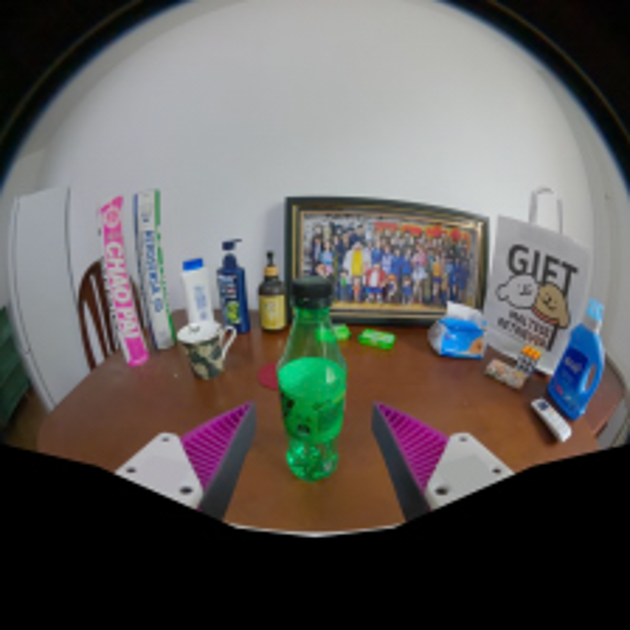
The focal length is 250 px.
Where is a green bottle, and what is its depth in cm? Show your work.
Position in the image: (310, 369)
Edge pixels: (279, 378), (344, 378)
Span in the image = 344 - 279 = 65 px
Real span ≈ 5.5 cm
Distance = focal length × real span / span in the image = 250 × 5.5 / 65 = 21.2 cm
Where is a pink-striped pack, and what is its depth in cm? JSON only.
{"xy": [133, 327], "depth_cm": 44.3}
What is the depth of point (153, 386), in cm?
40.8
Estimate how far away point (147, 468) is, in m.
0.064
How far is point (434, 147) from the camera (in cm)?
55.9
